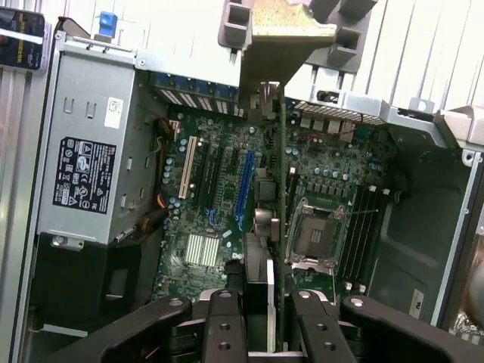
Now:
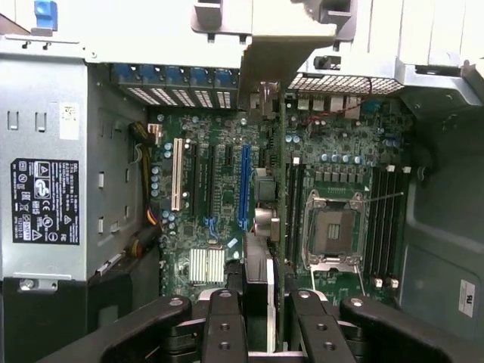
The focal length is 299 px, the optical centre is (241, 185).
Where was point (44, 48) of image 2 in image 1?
[103, 51]
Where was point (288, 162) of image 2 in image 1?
[286, 170]
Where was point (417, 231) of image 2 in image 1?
[387, 246]
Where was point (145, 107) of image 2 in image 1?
[168, 105]
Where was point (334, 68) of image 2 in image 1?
[333, 100]
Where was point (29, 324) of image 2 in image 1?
[55, 273]
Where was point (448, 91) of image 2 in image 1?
[422, 133]
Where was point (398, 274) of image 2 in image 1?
[366, 280]
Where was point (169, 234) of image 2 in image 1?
[173, 219]
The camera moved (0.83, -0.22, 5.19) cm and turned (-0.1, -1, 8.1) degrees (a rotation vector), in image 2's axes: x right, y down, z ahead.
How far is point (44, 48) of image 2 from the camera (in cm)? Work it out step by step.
In image 1: (103, 51)
Lens distortion: small
With the camera's turn undone = (103, 51) rotated by (0.1, 1, -8.1) degrees = (92, 72)
Parallax in x = 92 - 44 = 48 px
Pixels from centre = 92 - 241 = -149 px
Depth = (focal length * move right - pixels from centre * move ahead) / parallax = (299 * 0.83 - (-149) * 5.19) / 48 = (248.17 - (-773.31)) / 48 = 1021.48 / 48 = 21.3 cm
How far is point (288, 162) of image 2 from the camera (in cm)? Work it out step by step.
In image 1: (286, 170)
Lens distortion: small
With the camera's turn undone = (286, 170) rotated by (0.1, 1, -8.1) degrees = (289, 163)
Parallax in x = 289 - 288 = 1 px, too small to triangulate
Depth by eye: about 35.8 cm
